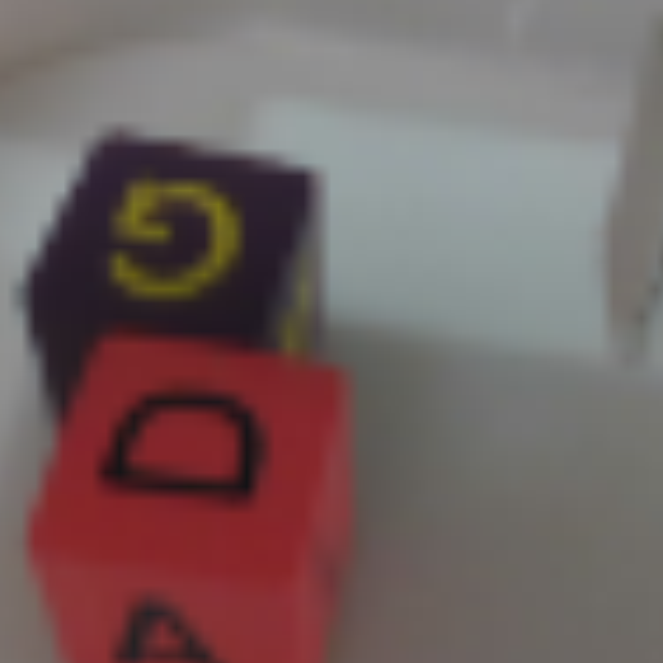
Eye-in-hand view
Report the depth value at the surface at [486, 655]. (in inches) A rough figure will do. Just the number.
8
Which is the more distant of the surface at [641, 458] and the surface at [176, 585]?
surface at [641, 458]
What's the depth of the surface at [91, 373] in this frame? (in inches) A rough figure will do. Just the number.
8
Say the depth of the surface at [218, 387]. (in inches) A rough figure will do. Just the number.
8
